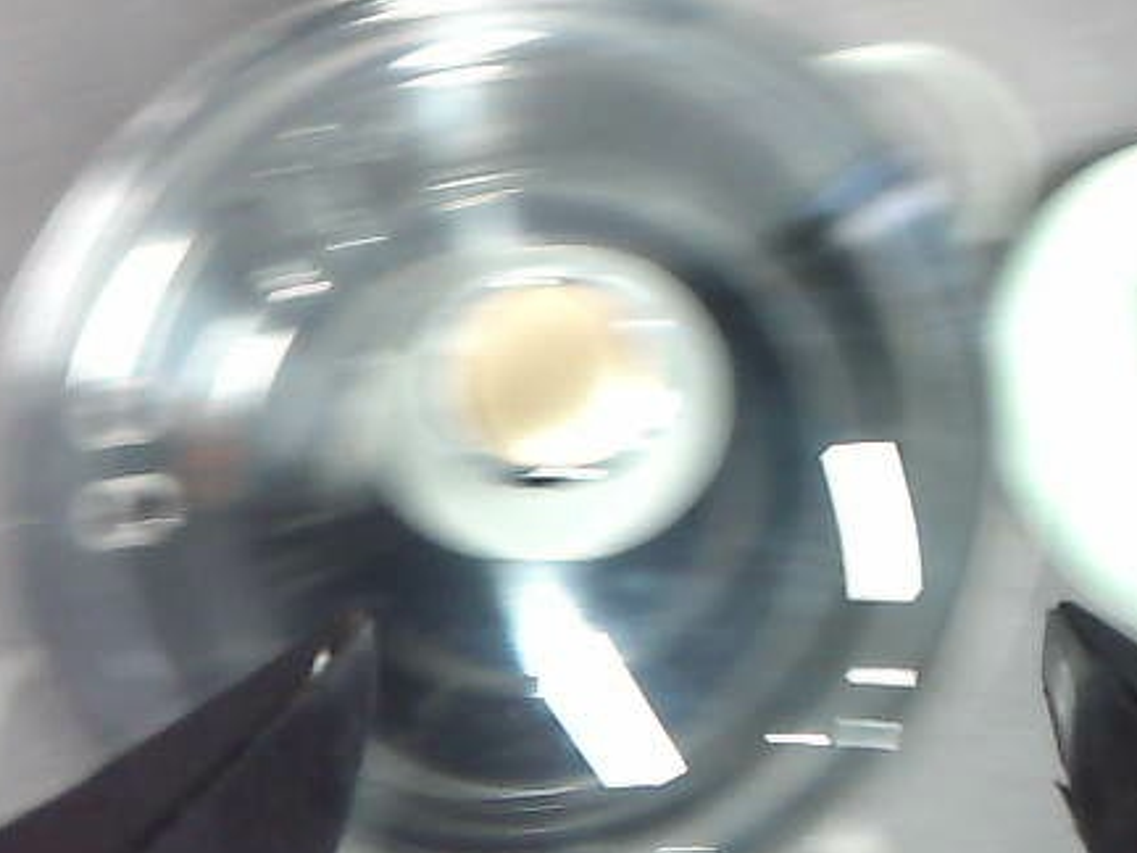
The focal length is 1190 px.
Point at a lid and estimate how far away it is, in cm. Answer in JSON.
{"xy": [490, 314], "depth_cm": 24.3}
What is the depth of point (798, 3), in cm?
49.1
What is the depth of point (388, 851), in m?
0.292
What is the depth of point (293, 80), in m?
0.308
